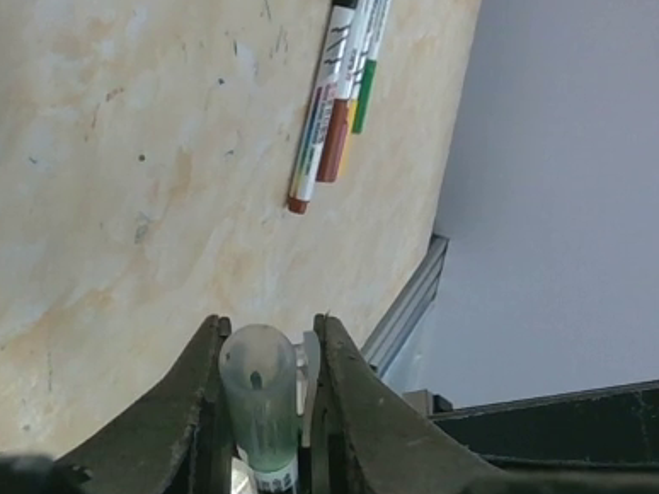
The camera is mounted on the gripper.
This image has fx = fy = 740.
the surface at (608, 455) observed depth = 17.5 cm
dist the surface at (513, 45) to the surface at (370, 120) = 30.7 cm
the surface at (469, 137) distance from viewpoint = 75.0 cm
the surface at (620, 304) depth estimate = 76.8 cm
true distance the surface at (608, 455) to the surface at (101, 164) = 15.8 cm
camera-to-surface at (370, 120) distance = 44.3 cm
